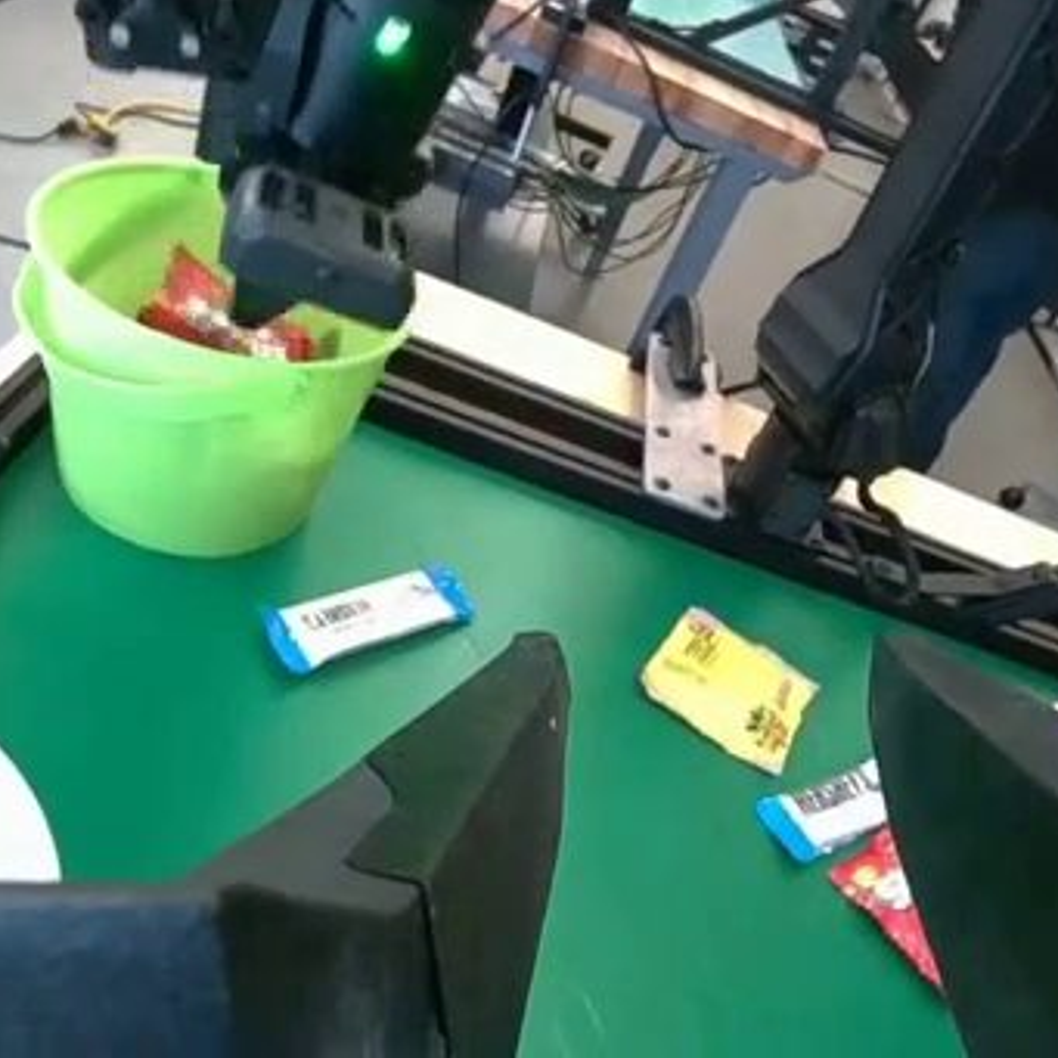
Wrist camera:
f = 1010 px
Where should a highlight box go to cover the red packet at x=870, y=882, right or left? right
Counting pixel rows from the top of the image, which of the yellow packet at x=718, y=681 or the red packet at x=870, y=882 has the higher row index? the red packet
